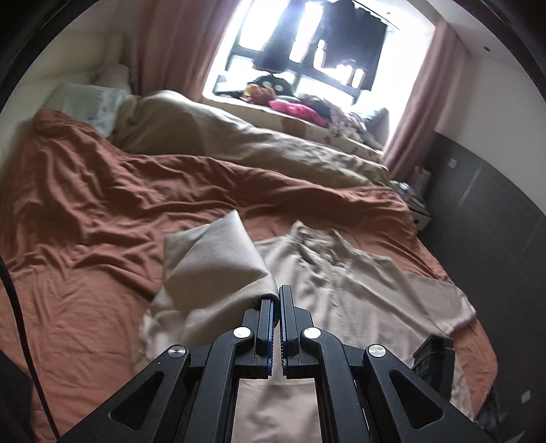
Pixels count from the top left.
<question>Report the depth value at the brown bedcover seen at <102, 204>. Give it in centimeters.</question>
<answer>approximately 38.9 cm</answer>
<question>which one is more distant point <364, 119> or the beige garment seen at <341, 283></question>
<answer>point <364, 119></answer>
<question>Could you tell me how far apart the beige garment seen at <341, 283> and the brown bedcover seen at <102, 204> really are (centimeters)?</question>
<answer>approximately 61.7 cm</answer>
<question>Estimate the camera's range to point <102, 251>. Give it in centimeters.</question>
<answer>approximately 31.8 cm</answer>
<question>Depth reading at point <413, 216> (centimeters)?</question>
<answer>approximately 137.7 cm</answer>
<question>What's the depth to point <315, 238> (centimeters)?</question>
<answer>approximately 58.0 cm</answer>
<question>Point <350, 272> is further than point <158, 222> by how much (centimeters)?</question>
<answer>approximately 6.8 cm</answer>
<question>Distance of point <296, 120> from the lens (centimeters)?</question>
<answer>approximately 126.8 cm</answer>
